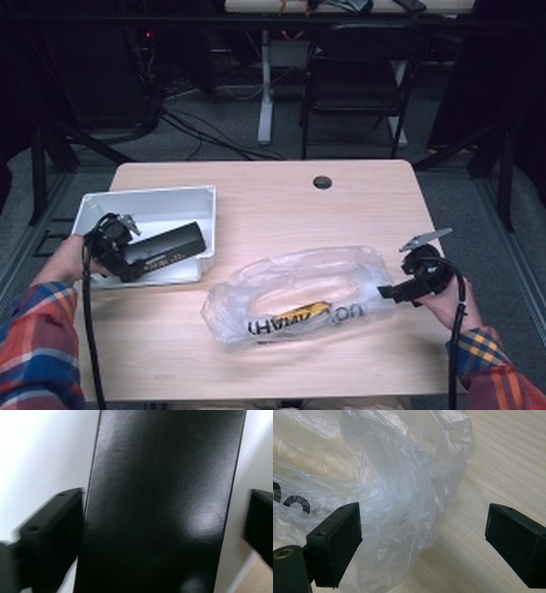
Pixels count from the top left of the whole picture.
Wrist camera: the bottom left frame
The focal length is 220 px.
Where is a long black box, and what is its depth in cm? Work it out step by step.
Pixel: (163, 497)
Edges: (89, 483), (229, 505)
Size in pixels = √((229 - 89)² + (505 - 483)²) = 142 px
True size ≈ 5.1 cm
Distance = focal length · true size / size in pixels = 220 · 5.1 / 142 = 7.9 cm
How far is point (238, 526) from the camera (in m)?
0.117
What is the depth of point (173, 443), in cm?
7.8
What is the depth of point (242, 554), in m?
0.103
